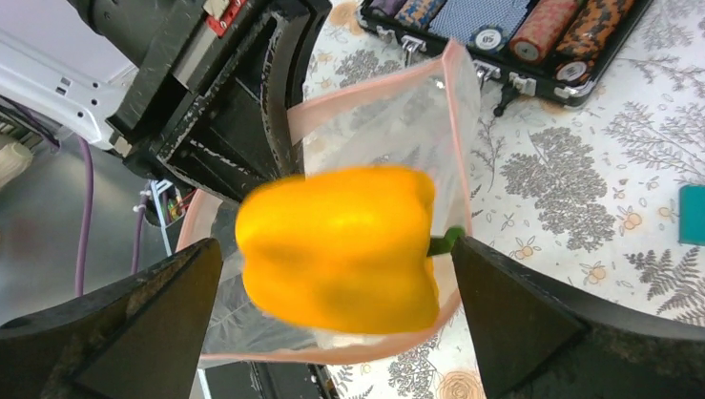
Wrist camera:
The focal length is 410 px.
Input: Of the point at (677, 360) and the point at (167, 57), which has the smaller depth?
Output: The point at (677, 360)
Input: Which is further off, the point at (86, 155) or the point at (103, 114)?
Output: The point at (86, 155)
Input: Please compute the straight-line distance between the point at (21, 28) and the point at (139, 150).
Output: Around 630 mm
